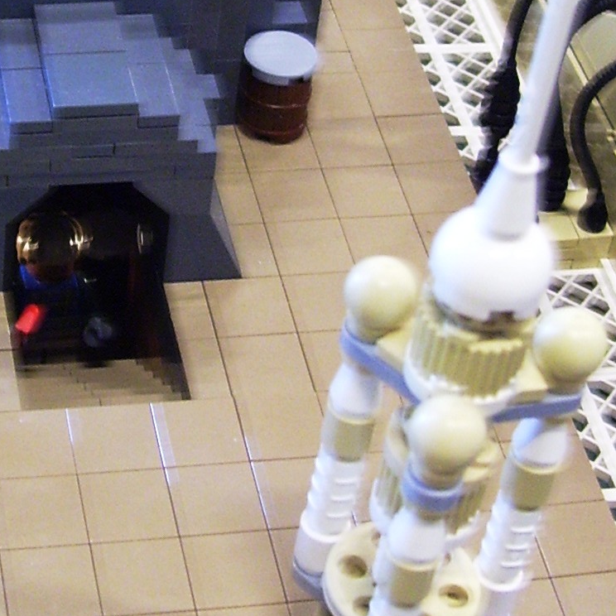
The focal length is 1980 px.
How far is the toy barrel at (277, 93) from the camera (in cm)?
44.6
